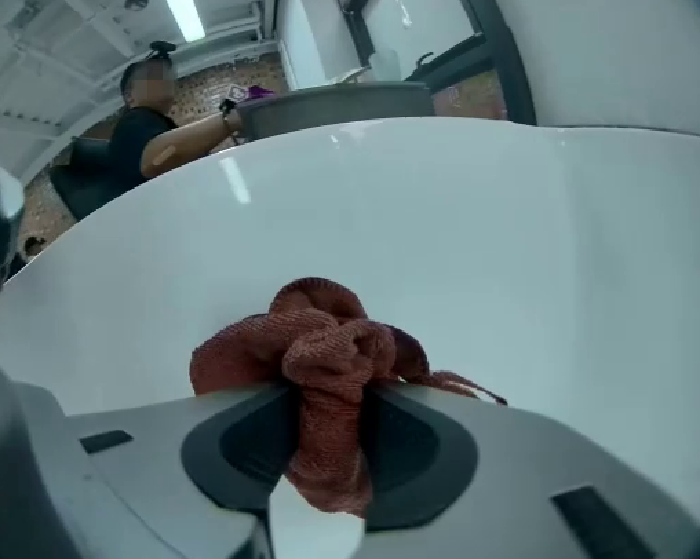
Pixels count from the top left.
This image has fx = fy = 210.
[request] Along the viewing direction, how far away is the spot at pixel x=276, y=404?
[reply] 8.0 cm
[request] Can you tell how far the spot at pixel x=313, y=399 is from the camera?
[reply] 8.8 cm
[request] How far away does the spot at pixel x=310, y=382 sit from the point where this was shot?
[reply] 8.8 cm
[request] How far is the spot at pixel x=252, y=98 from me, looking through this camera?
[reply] 33.2 cm
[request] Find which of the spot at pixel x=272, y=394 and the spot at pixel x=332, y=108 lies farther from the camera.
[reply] the spot at pixel x=332, y=108
